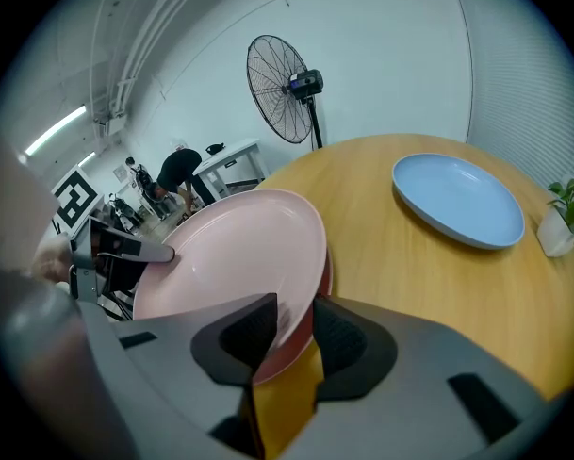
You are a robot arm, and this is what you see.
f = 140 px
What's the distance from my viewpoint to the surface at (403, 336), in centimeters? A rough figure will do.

Roughly 4 cm from the viewpoint.

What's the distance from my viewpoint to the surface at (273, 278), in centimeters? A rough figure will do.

Roughly 15 cm from the viewpoint.

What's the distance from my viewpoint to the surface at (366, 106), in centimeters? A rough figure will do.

Roughly 93 cm from the viewpoint.

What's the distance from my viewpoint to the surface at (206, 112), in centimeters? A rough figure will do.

Roughly 159 cm from the viewpoint.

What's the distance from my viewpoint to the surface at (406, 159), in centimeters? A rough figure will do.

Roughly 21 cm from the viewpoint.

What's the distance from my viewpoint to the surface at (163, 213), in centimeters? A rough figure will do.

Roughly 313 cm from the viewpoint.

